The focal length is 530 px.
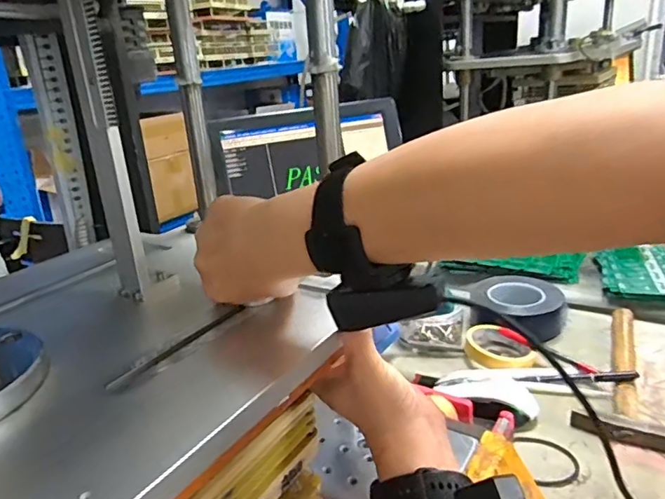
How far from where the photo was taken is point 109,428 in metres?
0.366

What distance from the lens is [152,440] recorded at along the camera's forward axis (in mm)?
380

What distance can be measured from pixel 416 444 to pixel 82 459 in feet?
0.739

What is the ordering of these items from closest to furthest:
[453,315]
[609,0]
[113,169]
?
1. [113,169]
2. [453,315]
3. [609,0]

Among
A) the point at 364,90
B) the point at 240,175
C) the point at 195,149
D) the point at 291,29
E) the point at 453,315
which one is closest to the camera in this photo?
the point at 195,149

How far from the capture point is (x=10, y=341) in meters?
0.356

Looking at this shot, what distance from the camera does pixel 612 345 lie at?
76.5 cm

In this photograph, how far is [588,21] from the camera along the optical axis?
1514mm

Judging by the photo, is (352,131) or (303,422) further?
(352,131)

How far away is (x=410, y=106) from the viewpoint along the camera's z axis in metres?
1.362

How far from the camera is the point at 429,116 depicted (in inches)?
52.90

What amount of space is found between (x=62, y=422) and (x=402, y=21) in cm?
111.4

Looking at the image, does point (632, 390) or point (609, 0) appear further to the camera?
point (609, 0)

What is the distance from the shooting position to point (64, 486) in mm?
335

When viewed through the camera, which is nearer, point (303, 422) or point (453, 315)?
point (303, 422)

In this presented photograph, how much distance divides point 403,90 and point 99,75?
1067mm

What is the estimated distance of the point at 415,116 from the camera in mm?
1364

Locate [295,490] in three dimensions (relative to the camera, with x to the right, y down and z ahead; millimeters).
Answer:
(-31, 198, 433)

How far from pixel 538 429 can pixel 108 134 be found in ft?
1.799

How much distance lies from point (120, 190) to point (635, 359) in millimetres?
664

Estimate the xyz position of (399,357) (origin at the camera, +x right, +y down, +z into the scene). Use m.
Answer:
(0.099, 0.161, 0.793)

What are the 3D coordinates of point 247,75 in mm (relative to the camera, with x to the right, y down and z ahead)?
(-381, -773, 2317)

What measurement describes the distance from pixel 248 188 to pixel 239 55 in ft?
5.040
